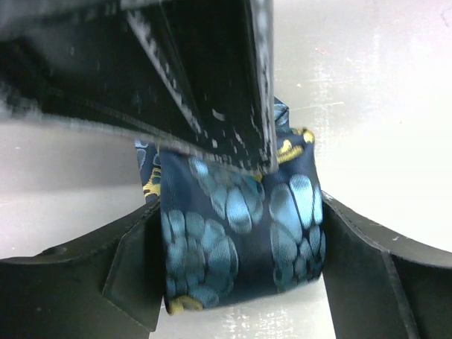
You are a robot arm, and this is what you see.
I need to know whether the fabric seen at (243, 236) is less than 4 inches from the hand's fingertips.
yes
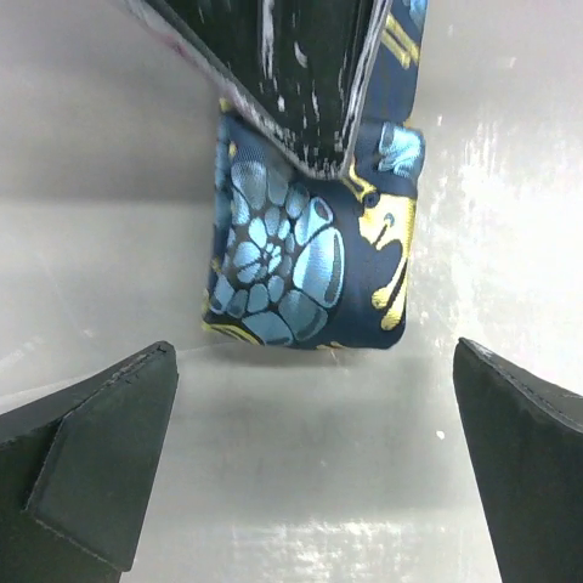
I need to know whether the fabric seen at (310, 270) is less than 2.1 inches from the hand's fingertips.
yes
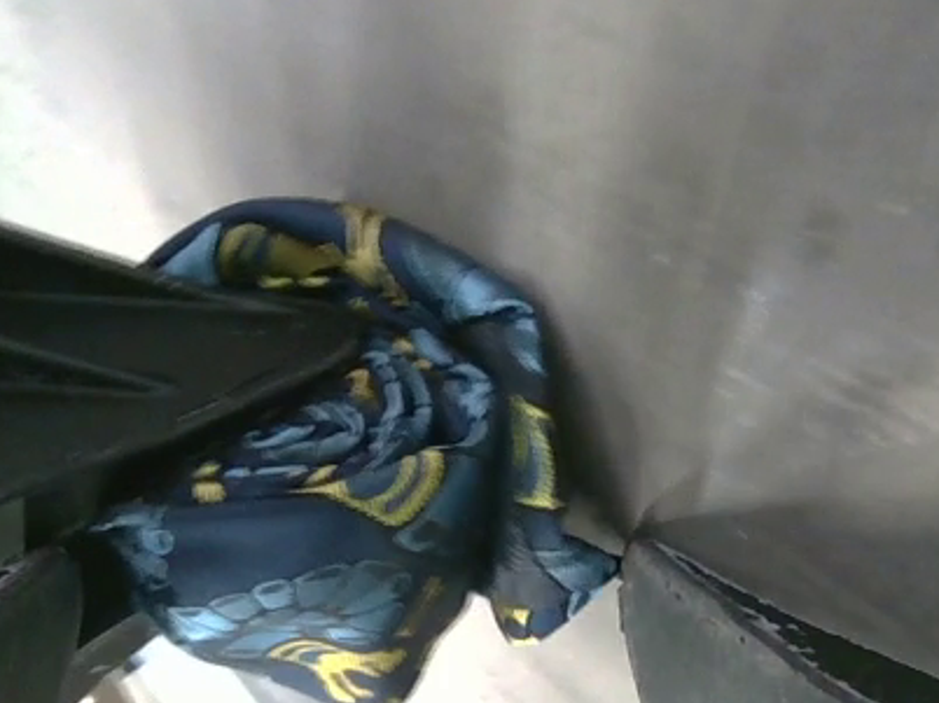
I need to know whether the fabric seen at (314, 554) is less than 1 inch from the hand's fingertips.
yes
